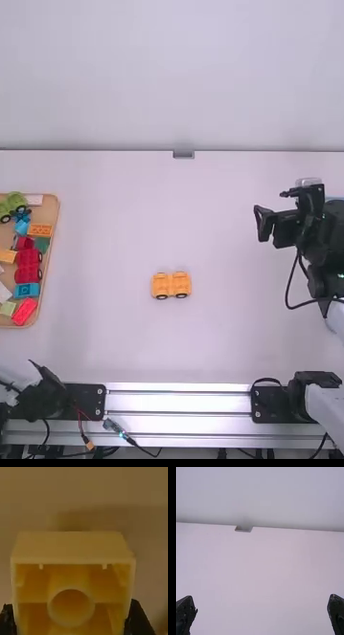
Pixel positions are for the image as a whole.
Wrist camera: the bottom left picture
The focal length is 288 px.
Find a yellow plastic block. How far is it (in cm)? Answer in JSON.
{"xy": [69, 547], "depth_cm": 8.5}
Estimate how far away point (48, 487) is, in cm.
10.2
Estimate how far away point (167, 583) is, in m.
0.11
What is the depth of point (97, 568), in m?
0.09
